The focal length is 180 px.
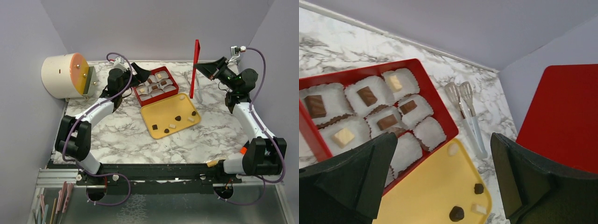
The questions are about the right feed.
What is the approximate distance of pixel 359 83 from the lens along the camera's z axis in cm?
34.2

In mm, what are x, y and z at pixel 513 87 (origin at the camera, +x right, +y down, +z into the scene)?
(283, -120, 819)

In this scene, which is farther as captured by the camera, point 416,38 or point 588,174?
point 416,38

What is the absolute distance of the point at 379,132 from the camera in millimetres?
344

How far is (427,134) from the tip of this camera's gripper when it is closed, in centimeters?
26.9

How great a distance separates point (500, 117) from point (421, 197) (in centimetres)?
45.5

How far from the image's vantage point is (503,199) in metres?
0.117

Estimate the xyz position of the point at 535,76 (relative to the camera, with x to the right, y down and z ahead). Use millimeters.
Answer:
(354, -157, 754)

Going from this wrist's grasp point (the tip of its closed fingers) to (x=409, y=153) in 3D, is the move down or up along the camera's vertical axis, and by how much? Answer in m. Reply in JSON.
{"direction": "down", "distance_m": 0.063}

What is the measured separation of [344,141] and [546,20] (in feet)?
2.143

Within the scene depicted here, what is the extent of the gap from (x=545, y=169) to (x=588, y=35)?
2.521 feet

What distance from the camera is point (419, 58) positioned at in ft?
1.679

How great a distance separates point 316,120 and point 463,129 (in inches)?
14.05

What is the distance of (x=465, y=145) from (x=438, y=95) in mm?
179

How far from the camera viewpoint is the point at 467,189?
45.8 cm

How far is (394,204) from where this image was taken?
1.067ft

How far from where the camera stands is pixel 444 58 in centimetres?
59.6

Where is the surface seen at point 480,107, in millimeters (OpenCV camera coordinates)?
(106, -25, 641)

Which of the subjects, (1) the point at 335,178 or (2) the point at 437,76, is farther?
(2) the point at 437,76

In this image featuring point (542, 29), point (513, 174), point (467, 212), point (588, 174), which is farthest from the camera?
point (542, 29)

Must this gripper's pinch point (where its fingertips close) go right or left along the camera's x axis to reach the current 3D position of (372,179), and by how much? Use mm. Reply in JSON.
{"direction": "left", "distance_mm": 39}

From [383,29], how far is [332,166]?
0.464 m

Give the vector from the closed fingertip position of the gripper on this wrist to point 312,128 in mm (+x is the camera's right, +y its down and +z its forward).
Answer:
(-173, 0, 86)

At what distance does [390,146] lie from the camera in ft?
0.465

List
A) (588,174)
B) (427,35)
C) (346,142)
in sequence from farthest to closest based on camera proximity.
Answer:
(427,35) > (346,142) > (588,174)

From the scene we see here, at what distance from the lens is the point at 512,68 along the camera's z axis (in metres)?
0.828
